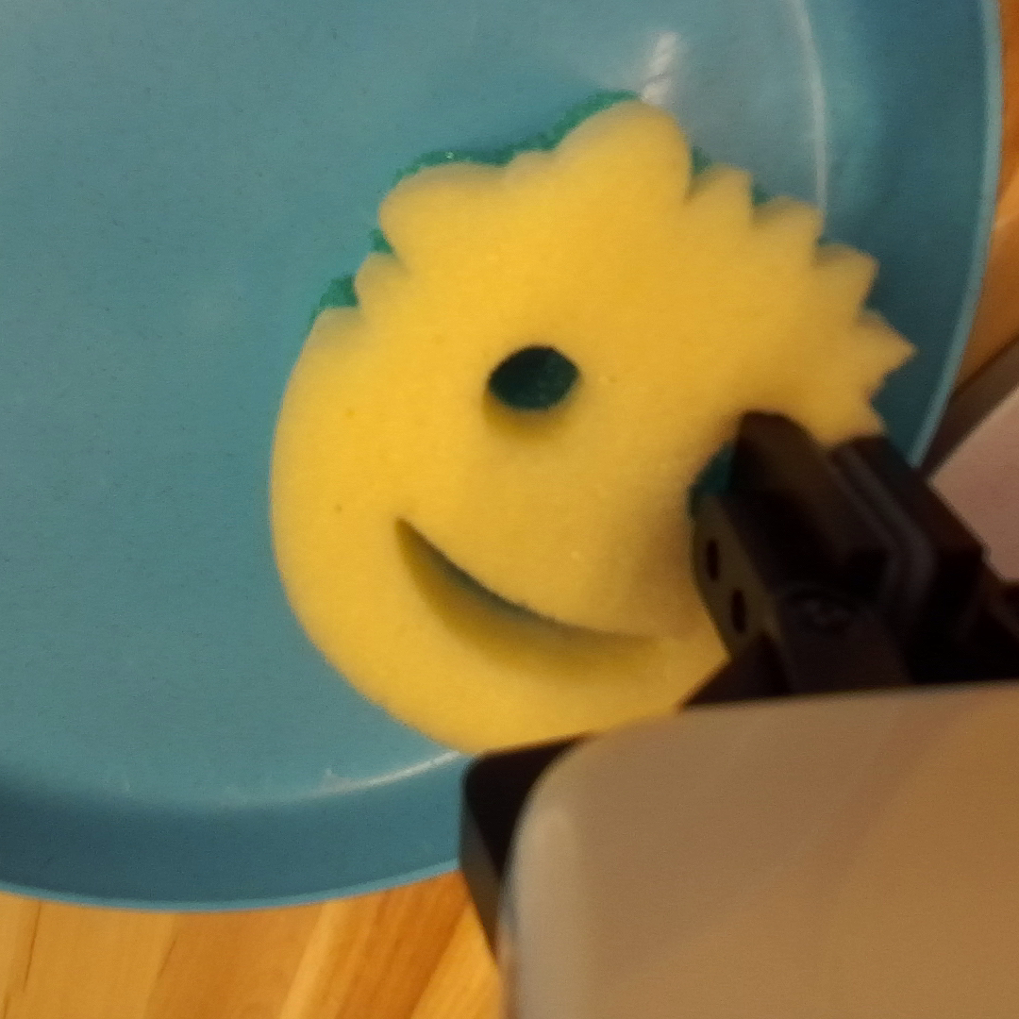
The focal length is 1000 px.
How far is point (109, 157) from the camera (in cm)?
16.2
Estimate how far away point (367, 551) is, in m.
0.158
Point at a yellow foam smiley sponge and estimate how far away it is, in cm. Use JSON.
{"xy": [597, 309], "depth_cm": 14.3}
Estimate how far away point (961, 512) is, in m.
0.210
